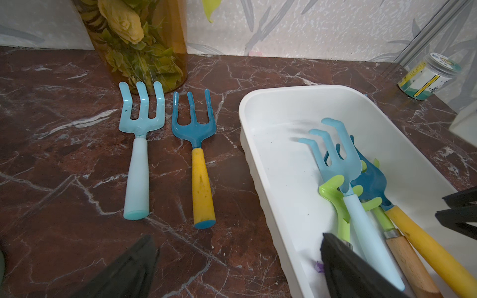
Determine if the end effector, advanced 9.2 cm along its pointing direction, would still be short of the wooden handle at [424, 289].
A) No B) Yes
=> A) No
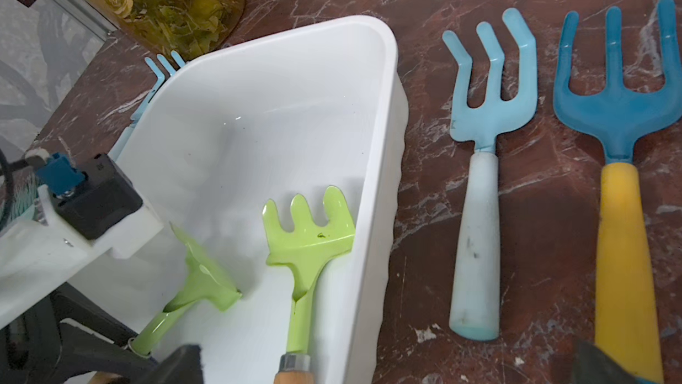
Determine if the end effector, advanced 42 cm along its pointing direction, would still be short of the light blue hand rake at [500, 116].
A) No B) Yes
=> A) No
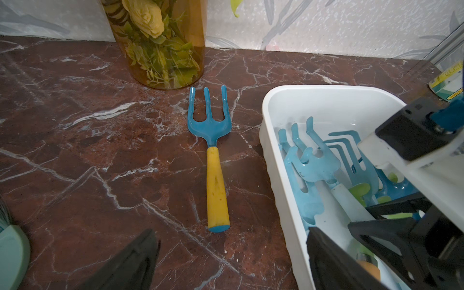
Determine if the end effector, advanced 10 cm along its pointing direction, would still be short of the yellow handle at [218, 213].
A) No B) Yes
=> A) No
